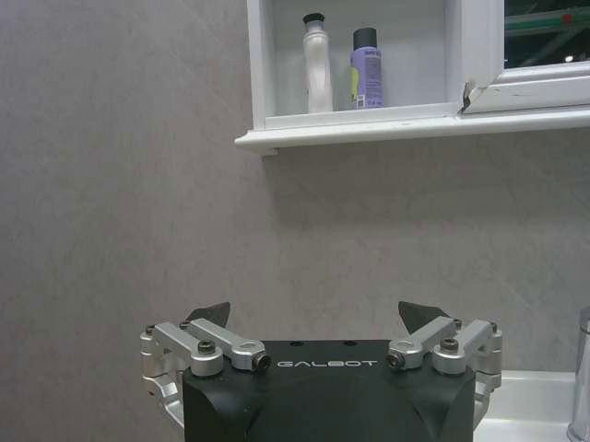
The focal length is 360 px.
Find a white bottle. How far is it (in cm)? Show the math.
Pixel: (316, 51)
Edges: (306, 63), (329, 62)
Apparent size = sqrt((329 - 306)^2 + (63 - 62)^2) = 23 px
True size ≈ 3.2 cm
Distance = focal length * true size / apparent size = 360 * 3.2 / 23 = 50.1 cm
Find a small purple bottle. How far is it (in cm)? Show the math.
Pixel: (365, 59)
Edges: (351, 69), (380, 67)
Apparent size = sqrt((380 - 351)^2 + (69 - 67)^2) = 29 px
True size ≈ 4.0 cm
Distance = focal length * true size / apparent size = 360 * 4.0 / 29 = 49.7 cm
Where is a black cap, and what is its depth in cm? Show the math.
Pixel: (365, 37)
Edges: (353, 39), (376, 39)
Apparent size = 376 - 353 = 23 px
True size ≈ 3.1 cm
Distance = focal length * true size / apparent size = 360 * 3.1 / 23 = 48.5 cm
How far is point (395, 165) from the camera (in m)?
0.56
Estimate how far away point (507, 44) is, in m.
0.48
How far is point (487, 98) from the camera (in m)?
0.43
